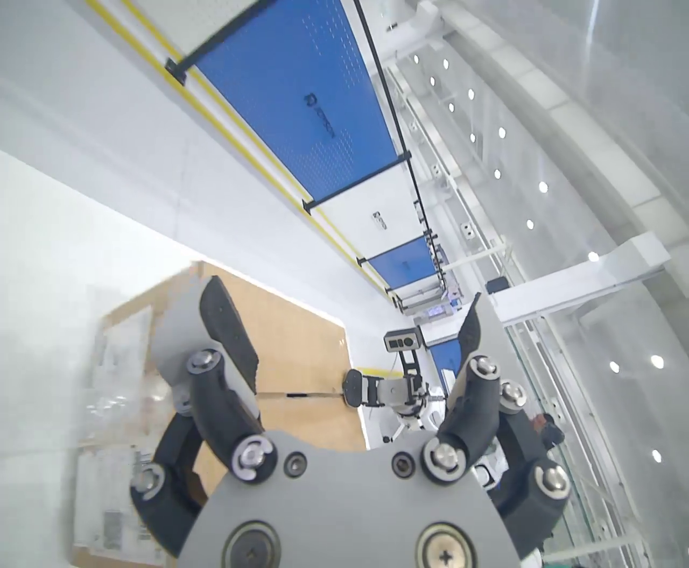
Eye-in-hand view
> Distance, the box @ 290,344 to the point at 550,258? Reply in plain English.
Best guess: 30.6 feet.
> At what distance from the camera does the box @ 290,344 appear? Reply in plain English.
Around 1.0 feet.
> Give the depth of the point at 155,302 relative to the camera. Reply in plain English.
That's 0.8 feet.
